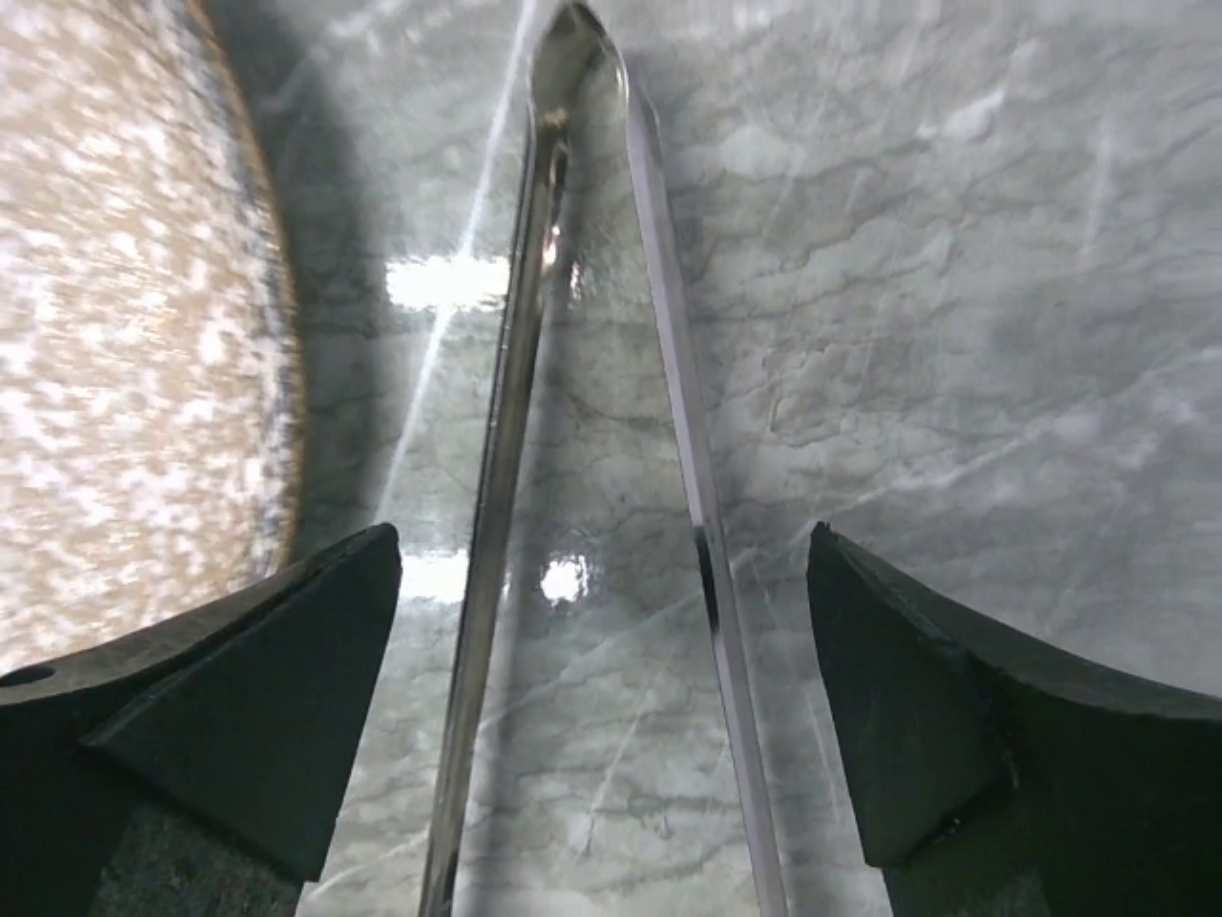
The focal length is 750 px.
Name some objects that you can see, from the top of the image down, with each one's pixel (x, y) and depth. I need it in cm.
metal tongs: [575, 39], 15.5 cm
brown speckled plate: [151, 388], 17.2 cm

